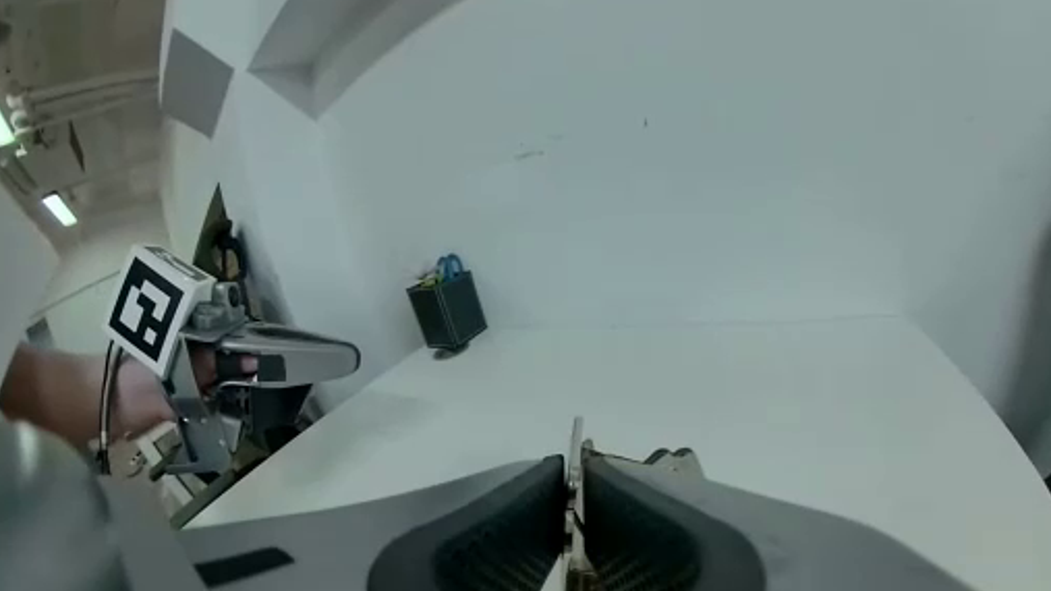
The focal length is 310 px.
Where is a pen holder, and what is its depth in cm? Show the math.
Location: (448, 310)
Endpoints: (420, 322), (480, 306)
Size in the image = √((480 − 420)² + (322 − 306)²) = 62 px
Actual size ≈ 12.4 cm
Depth = focal length × actual size ÷ size in the image = 310 × 12.4 ÷ 62 = 62.0 cm
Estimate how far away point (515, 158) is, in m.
0.492
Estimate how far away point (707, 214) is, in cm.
41.6
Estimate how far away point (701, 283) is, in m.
0.456
